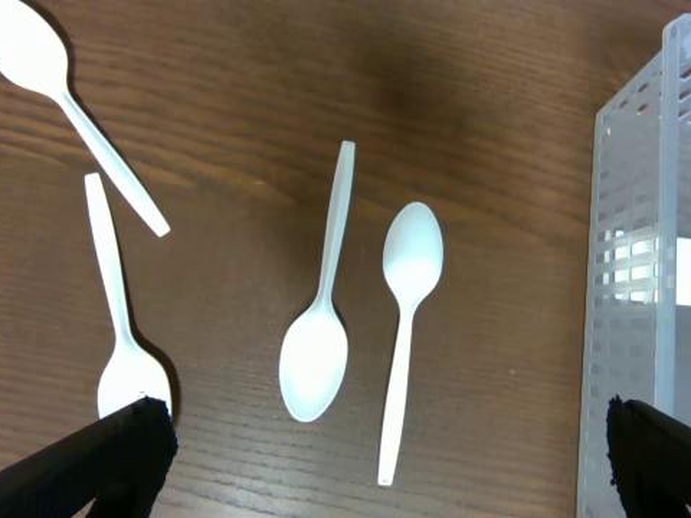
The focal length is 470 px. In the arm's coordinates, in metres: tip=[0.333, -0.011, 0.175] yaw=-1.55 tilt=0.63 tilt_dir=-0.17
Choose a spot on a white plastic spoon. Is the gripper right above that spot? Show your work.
White plastic spoon: at (22, 43)
Spot straight below the gripper: (340, 366)
Gap right in the image: about -0.193 m
Gap up in the image: about 0.186 m
Image right, in the arm's axes = (cos(yaw), sin(yaw)) = (cos(-1.55), sin(-1.55)) = (0.021, -1.000)
Image up, in the arm's axes = (-sin(yaw), cos(yaw)) = (1.000, 0.021)
Move = gap right * image right + gap up * image up = -0.193 * (0.021, -1.000) + 0.186 * (1.000, 0.021) = (0.182, 0.197) m
Goal = tip + move = (0.333, -0.011) + (0.182, 0.197) = (0.515, 0.186) m
Length of the move = sqrt(0.182^2 + 0.197^2) = 0.268 m
Lined up (within 0.02 m)? 0.268 >= 0.02, so no
